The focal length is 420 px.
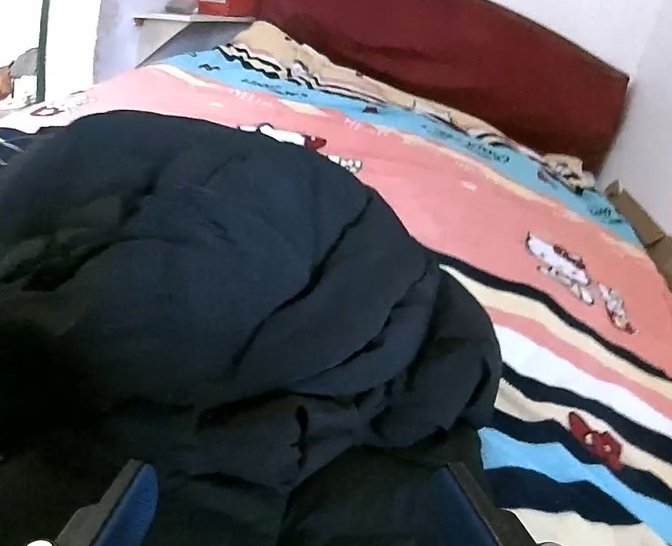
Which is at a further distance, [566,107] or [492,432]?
[566,107]

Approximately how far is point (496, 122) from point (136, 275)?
5.308 feet

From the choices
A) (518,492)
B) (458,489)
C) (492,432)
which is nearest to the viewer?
(458,489)

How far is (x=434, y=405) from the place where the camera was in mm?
245

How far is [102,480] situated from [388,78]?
1.63 m

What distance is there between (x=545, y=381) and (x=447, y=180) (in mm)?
524

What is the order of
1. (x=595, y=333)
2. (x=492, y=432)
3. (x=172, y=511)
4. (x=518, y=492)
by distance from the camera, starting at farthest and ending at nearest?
1. (x=595, y=333)
2. (x=492, y=432)
3. (x=518, y=492)
4. (x=172, y=511)

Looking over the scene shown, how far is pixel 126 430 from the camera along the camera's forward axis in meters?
0.16

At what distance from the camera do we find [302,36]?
1.48 meters

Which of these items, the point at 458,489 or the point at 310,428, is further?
the point at 310,428

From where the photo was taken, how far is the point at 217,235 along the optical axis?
7.27 inches

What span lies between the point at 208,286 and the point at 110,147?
0.586ft

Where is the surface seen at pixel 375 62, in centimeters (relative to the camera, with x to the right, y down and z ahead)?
(16.6, -82.6, 148.0)

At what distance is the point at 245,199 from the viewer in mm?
206

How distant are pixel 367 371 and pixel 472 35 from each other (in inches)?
62.91

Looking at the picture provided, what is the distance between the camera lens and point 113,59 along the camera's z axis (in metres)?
1.21

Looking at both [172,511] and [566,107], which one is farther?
[566,107]

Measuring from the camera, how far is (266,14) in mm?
1459

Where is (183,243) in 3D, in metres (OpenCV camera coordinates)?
(-0.066, -0.014, 0.174)

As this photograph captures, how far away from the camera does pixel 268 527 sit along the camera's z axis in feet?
0.52

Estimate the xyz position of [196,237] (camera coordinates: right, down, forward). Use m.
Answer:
(-0.061, -0.017, 0.177)

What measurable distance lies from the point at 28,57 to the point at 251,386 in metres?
2.85

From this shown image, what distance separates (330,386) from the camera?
0.635 ft
